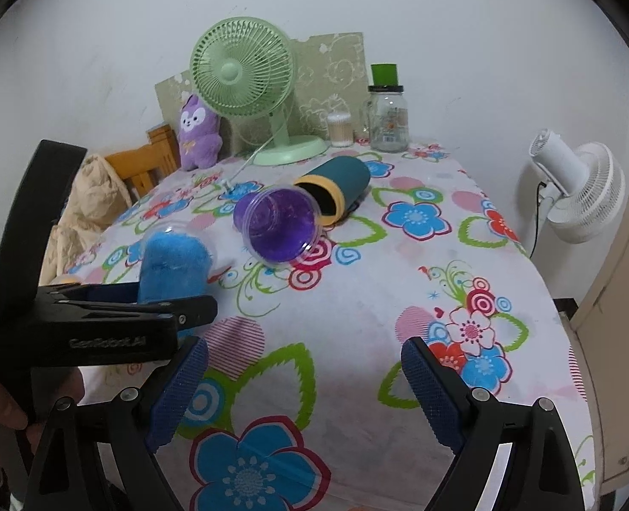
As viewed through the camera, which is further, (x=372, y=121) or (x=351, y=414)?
(x=372, y=121)

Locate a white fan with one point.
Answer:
[579, 189]

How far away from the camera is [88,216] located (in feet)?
1.957

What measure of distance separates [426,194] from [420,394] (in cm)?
30.2

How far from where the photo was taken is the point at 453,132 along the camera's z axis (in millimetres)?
548

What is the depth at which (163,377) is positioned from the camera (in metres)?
0.074

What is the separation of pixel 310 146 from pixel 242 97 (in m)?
0.182

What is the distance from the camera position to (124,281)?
10.87 inches

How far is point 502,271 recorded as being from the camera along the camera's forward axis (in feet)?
0.660

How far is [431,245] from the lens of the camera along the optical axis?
0.244m

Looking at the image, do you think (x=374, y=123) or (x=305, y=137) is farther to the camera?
(x=305, y=137)

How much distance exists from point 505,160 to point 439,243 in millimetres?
567

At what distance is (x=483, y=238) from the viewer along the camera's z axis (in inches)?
9.58

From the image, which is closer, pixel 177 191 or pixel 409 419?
pixel 409 419

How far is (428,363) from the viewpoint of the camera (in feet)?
0.287

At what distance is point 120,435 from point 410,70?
2.341 ft

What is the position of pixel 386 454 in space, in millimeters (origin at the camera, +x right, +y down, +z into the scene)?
(42, 109, 110)

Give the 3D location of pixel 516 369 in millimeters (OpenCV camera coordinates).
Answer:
(142, 76, 129)
